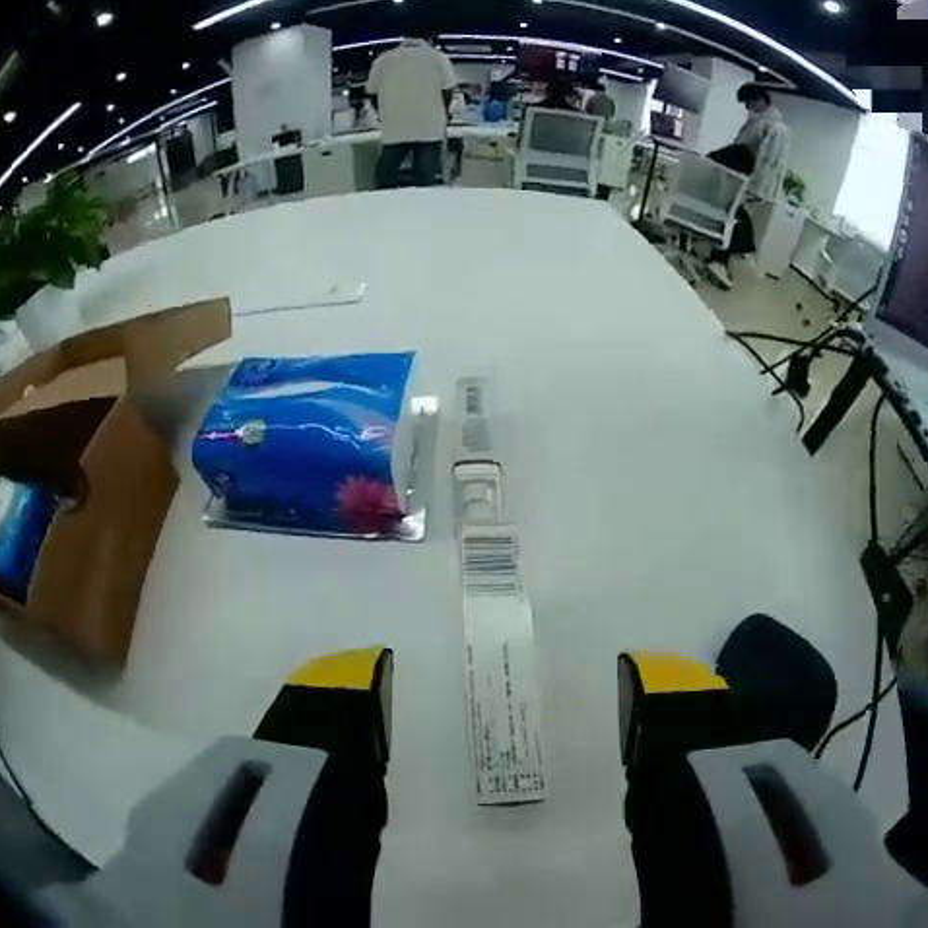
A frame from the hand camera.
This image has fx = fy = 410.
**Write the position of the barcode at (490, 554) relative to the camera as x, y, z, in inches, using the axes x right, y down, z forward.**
(-0.1, 1.4, 6.6)

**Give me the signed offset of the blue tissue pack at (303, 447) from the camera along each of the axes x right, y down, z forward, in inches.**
(-4.0, -0.5, 8.0)

